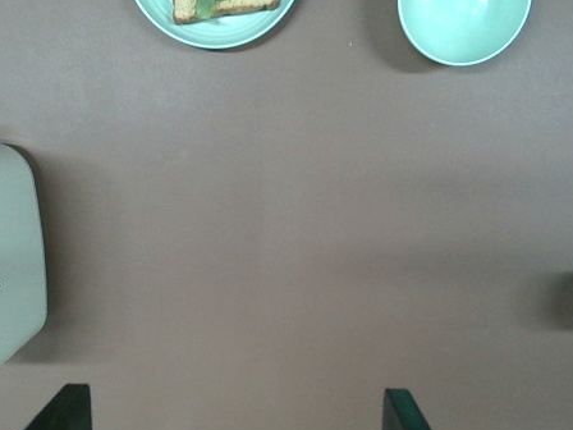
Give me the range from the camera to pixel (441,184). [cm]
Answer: 60.0
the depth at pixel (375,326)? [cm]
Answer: 63.4
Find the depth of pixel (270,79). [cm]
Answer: 57.5
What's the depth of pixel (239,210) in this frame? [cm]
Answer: 60.4
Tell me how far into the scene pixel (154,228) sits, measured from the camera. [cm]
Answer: 60.8
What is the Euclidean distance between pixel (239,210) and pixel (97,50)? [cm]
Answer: 24.7
